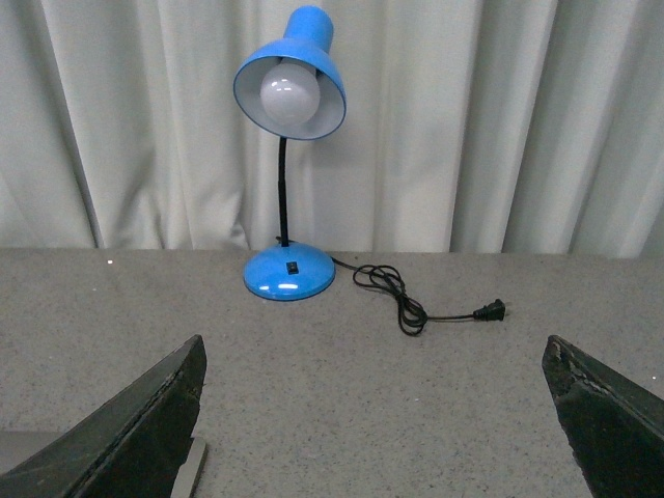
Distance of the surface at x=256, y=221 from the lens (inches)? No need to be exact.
About 27 inches.
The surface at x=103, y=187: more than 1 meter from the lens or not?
no
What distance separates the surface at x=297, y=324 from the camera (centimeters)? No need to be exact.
I'd say 54 centimeters.
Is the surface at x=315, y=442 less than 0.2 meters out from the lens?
no
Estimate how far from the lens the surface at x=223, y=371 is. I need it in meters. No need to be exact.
Around 0.47 meters.
